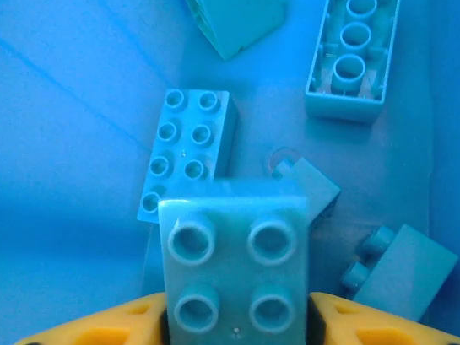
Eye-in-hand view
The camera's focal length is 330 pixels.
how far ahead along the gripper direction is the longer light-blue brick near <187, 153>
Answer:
6.5 cm.
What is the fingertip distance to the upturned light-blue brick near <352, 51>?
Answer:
11.3 cm.
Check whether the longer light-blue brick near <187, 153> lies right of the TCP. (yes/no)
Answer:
No.
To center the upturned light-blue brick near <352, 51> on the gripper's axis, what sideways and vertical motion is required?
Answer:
Right 4.7 cm, up 6.2 cm.
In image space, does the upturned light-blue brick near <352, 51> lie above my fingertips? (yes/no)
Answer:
Yes.
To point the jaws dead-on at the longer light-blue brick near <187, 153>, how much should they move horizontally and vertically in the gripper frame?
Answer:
Left 2.4 cm, up 2.2 cm.
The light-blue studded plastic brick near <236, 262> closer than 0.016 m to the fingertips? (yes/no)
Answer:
No.
